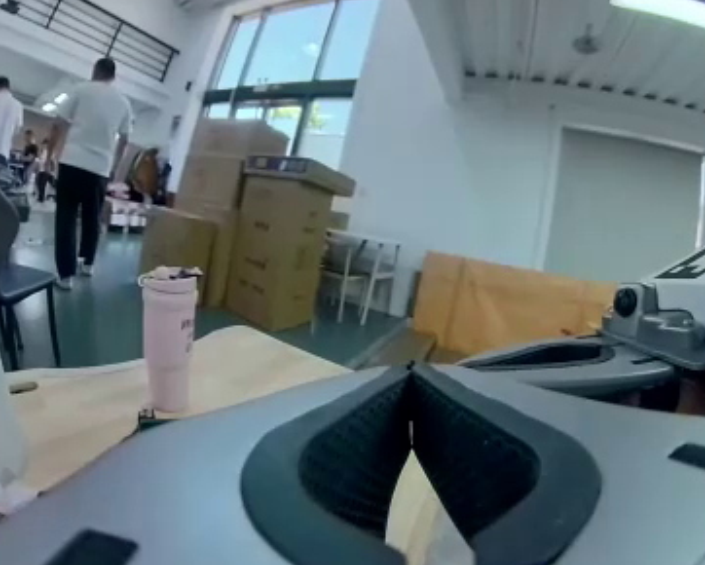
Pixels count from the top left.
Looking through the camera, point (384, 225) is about 3.1 m away.
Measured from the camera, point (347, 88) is 3.2 m away.
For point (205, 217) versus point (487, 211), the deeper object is point (487, 211).
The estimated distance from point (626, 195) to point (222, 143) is 3.9 m.
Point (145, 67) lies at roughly 3.9 m from the camera.
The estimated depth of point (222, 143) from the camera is 2.2 m.
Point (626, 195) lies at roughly 2.1 m from the camera.
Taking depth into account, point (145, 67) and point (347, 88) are 4.0 m apart.
